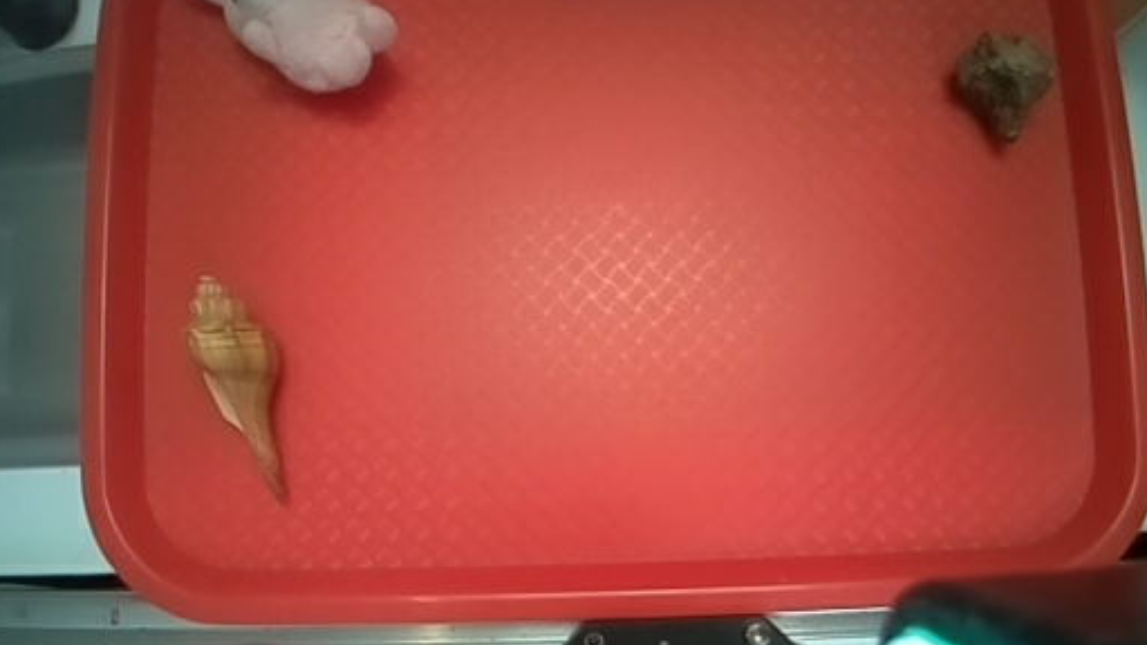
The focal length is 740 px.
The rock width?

1.4in.

